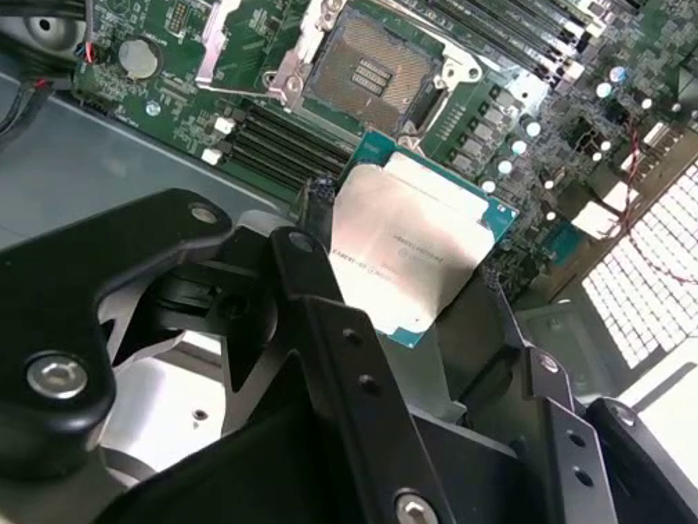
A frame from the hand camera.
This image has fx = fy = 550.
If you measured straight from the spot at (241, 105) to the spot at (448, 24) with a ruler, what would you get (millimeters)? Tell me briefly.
Estimated: 119 millimeters.
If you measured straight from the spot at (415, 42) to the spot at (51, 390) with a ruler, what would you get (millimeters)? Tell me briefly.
Estimated: 270 millimeters.
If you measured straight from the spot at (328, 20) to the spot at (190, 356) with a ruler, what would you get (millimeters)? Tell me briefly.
Estimated: 180 millimeters.
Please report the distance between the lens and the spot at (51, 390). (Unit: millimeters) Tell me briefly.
Depth: 59 millimeters.
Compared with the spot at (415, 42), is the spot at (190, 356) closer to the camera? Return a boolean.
true
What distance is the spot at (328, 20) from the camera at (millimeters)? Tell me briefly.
Maybe 279 millimeters.
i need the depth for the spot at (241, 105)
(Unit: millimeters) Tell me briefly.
Looks like 308 millimeters.
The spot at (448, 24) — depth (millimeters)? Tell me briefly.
About 283 millimeters.
